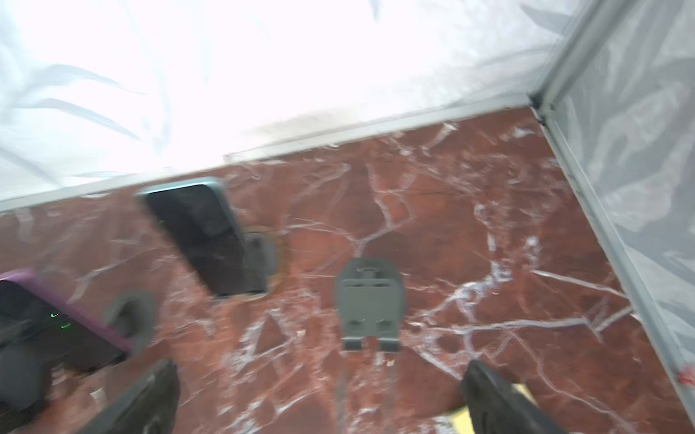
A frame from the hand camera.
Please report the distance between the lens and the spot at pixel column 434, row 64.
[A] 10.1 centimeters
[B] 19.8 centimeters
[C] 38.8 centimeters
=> C
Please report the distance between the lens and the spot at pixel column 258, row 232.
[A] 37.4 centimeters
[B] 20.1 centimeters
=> A
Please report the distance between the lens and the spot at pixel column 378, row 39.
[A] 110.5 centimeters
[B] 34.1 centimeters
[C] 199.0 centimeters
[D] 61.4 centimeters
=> B
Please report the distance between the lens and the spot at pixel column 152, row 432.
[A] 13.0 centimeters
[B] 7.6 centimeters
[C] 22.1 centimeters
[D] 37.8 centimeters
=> B
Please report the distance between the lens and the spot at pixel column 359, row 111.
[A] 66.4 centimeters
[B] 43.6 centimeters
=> B
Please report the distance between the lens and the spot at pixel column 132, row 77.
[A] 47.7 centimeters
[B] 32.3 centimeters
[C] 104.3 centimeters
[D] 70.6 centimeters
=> B
